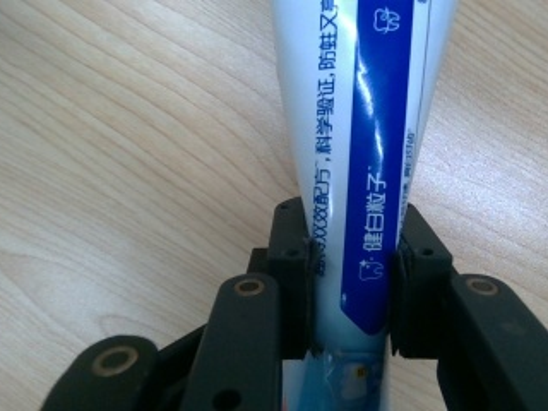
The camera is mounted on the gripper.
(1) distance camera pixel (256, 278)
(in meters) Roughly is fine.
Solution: 0.07 m
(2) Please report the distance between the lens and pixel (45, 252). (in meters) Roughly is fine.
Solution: 0.17 m
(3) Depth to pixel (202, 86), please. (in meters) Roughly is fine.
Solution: 0.16 m
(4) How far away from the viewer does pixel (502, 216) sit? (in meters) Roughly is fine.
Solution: 0.14 m
